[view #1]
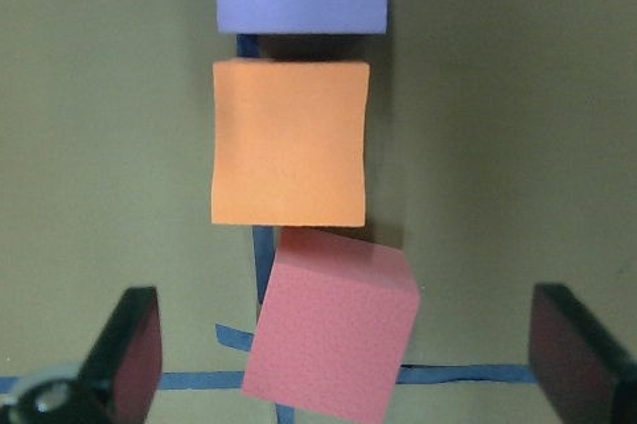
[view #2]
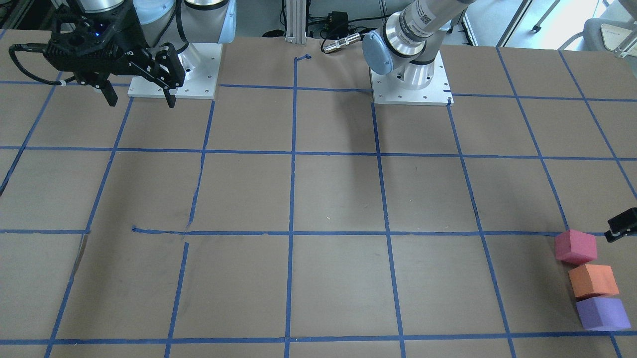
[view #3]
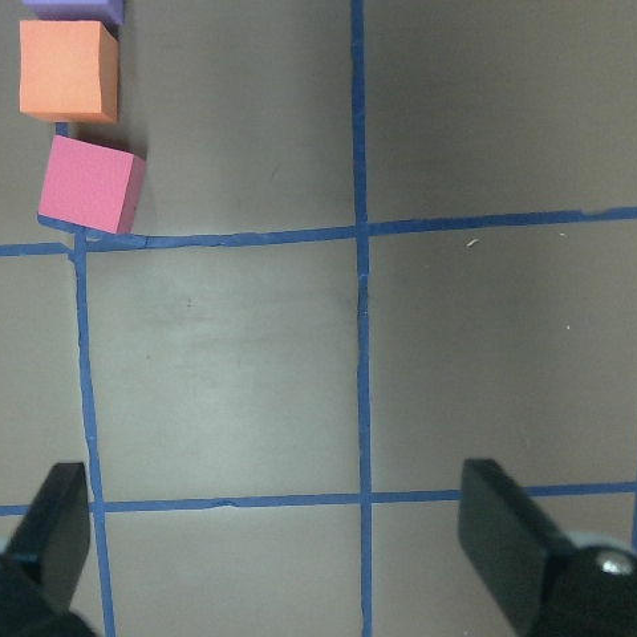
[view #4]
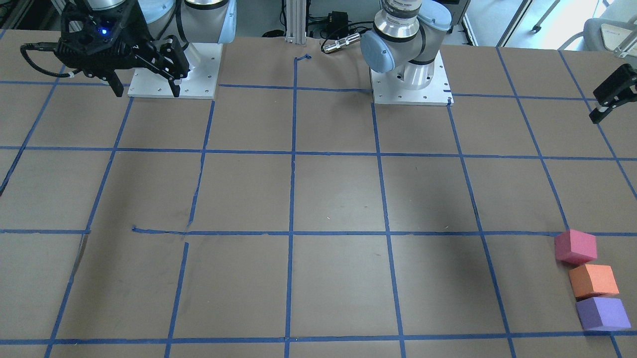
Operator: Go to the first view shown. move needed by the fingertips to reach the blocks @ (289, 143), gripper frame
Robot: left: 1.7 cm, up: 2.6 cm, forward: 7.4 cm
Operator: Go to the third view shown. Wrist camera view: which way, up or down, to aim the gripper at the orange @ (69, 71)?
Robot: up
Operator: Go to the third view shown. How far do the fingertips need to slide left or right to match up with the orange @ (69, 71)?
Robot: left: 13.1 cm
